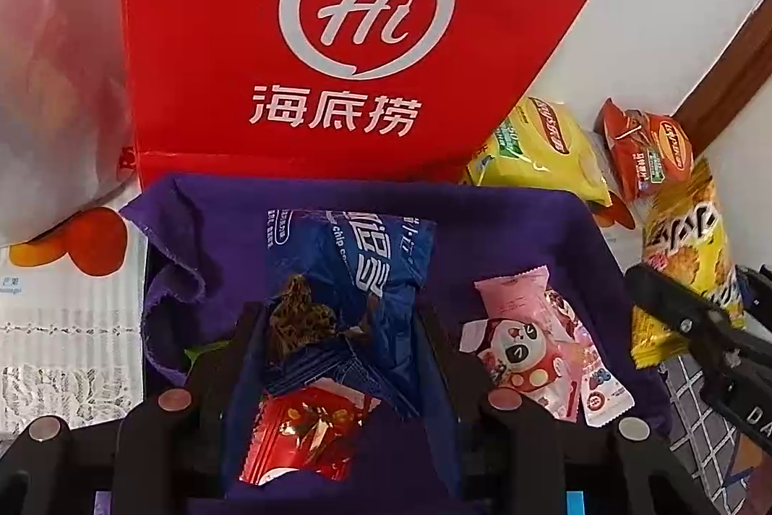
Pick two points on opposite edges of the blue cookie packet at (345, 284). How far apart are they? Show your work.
Physical size ≈ 4.5 cm
Edges: (338, 381), (351, 213)
Size in pixels = √((351 − 338)² + (381 − 213)²) = 169 px
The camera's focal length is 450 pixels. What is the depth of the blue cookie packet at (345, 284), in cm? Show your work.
Distance = focal length × physical size ÷ size in pixels = 450 × 4.5 ÷ 169 = 12.0 cm
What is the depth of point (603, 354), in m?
0.27
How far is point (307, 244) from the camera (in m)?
0.12
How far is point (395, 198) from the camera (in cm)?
29.5
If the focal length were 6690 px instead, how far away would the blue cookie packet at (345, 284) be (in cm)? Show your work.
Distance = focal length × physical size ÷ size in pixels = 6690 × 4.5 ÷ 169 = 178.1 cm
